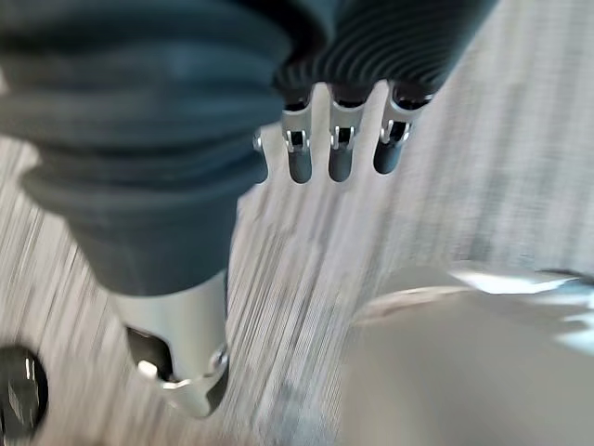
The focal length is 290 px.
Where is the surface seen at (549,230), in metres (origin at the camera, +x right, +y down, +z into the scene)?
(0.454, -0.010, 0.505)

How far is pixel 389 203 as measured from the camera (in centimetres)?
60.5

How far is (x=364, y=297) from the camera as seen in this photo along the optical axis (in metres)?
0.588

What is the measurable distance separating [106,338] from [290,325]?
0.560 metres

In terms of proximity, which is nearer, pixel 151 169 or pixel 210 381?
pixel 151 169

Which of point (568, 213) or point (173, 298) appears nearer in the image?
point (173, 298)

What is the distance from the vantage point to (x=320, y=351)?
0.606 meters

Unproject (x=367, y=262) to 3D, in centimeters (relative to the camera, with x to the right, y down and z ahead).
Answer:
(16.7, 5.1, 59.1)

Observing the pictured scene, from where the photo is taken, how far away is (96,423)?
31.78 inches

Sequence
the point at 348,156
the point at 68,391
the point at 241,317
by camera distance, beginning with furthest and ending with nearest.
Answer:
the point at 68,391, the point at 241,317, the point at 348,156

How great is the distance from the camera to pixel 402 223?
581 millimetres

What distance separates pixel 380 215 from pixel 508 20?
18.18 inches

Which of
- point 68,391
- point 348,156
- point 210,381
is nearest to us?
point 210,381

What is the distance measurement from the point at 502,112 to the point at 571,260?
294 millimetres

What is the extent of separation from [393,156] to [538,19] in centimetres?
68.1

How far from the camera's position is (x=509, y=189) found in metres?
0.538

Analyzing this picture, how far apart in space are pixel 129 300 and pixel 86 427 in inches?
41.46

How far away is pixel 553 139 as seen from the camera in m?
0.529

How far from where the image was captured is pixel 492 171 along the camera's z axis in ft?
1.819

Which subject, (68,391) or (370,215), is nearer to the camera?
(370,215)

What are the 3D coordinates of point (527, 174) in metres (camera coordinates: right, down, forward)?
(0.439, -0.113, 0.534)

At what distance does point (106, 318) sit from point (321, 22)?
3.221ft

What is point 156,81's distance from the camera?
39mm
